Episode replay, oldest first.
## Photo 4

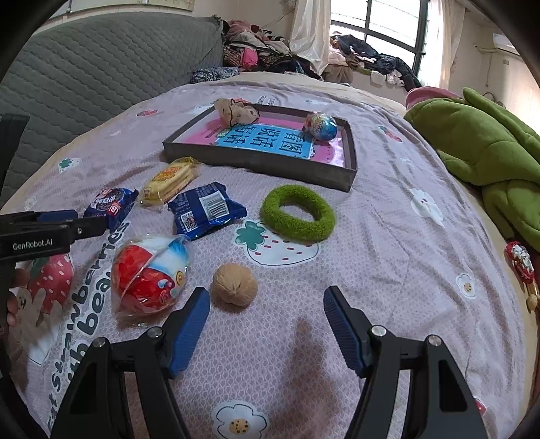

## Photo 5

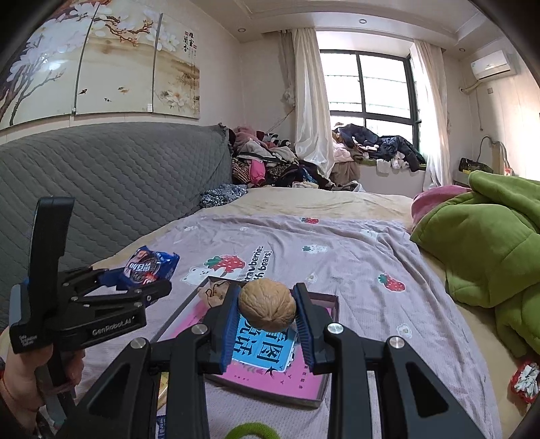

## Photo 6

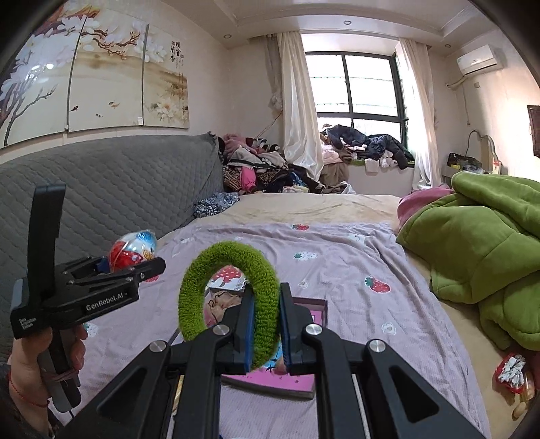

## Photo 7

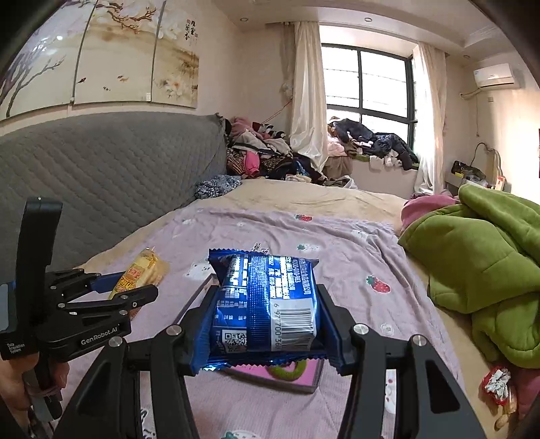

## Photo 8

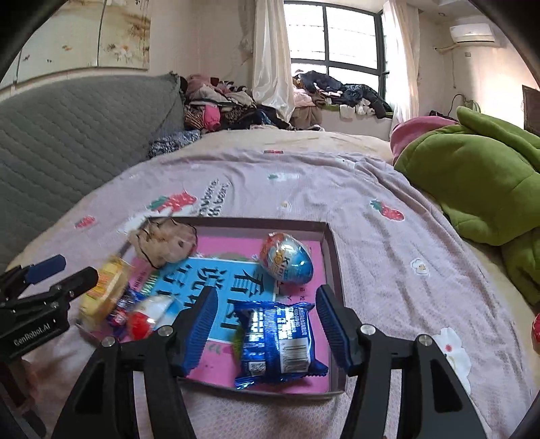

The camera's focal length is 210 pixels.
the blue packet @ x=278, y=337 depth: 14.1 cm.
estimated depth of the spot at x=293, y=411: 12.8 cm.
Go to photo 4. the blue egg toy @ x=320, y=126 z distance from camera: 32.5 cm.
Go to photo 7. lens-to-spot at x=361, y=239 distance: 70.7 cm.
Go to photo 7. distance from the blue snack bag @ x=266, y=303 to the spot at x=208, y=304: 2.8 cm.
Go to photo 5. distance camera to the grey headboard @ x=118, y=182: 73.4 cm.
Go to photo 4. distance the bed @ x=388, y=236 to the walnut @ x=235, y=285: 17.8 cm.
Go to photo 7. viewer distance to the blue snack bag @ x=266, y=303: 9.8 cm.
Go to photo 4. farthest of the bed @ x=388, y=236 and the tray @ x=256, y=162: The tray.
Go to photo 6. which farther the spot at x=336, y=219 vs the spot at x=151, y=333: The spot at x=336, y=219.
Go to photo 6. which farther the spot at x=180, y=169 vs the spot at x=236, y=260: The spot at x=180, y=169.
